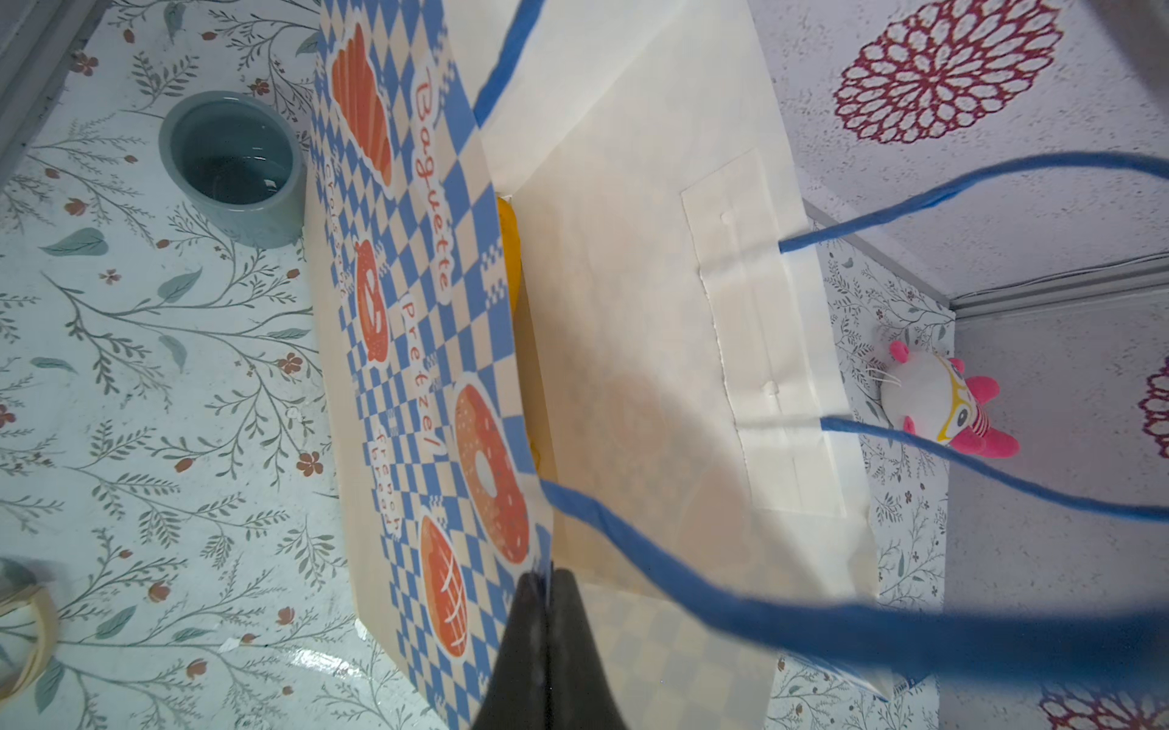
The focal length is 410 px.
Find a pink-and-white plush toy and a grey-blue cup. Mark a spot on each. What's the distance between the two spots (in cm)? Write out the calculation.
Pink-and-white plush toy: at (931, 401), depth ≈ 53.3 cm
Grey-blue cup: at (229, 145), depth ≈ 29.9 cm
Offset in the image plane ≈ 76.3 cm
Depth offset = 53.3 − 29.9 = 23.4 cm
Total distance = √(offset in the image plane² + depth offset²) = √(76.3² + 23.4²) = 79.8 cm
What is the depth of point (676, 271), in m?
0.204
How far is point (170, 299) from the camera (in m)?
0.305
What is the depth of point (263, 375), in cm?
32.2
